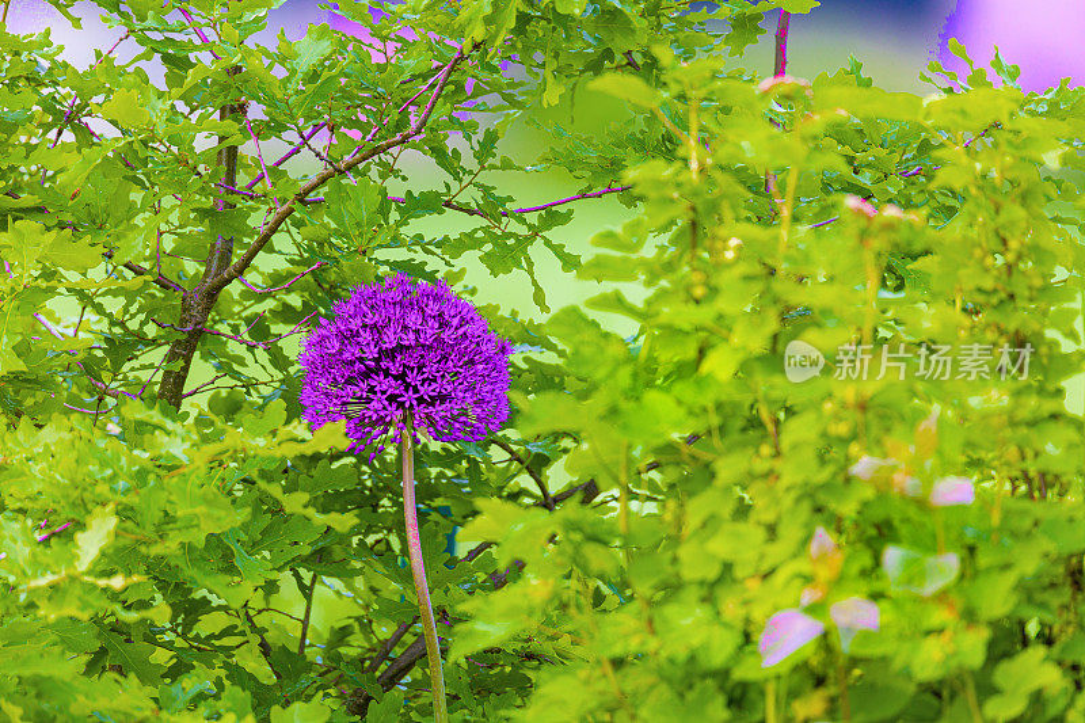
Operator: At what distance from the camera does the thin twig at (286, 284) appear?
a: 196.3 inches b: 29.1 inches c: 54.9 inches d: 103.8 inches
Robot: b
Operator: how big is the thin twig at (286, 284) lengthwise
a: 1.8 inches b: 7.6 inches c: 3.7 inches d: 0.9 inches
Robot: a
